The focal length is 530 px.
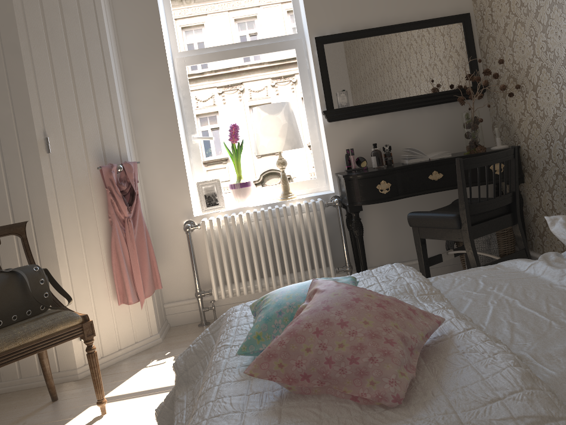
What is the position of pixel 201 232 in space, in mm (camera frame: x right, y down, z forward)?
(-542, 130, 3524)

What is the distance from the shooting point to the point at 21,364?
9.57 ft

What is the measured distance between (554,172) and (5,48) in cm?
303

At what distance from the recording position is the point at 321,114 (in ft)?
11.4

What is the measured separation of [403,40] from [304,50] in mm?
699

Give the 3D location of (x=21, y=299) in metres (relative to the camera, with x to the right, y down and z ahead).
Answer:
(-1.14, 0.38, 2.34)

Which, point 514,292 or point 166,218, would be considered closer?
point 514,292

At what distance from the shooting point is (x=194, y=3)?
363 cm

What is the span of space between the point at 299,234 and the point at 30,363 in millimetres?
1724

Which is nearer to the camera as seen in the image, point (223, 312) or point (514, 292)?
point (514, 292)

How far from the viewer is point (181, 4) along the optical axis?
362cm

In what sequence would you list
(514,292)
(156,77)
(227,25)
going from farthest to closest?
(227,25)
(156,77)
(514,292)

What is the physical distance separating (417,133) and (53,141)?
2.25 metres

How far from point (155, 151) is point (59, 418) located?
1650mm

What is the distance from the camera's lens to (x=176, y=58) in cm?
362

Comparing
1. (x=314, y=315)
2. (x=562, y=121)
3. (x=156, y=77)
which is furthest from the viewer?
(x=156, y=77)

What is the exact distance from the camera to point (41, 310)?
7.95 feet

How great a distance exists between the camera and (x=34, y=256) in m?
2.85

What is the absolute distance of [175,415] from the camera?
1.76 meters

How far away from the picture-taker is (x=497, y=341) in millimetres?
1214

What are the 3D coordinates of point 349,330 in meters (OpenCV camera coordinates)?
(0.14, 0.25, 1.16)

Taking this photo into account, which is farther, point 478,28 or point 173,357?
point 478,28

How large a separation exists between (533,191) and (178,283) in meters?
2.31
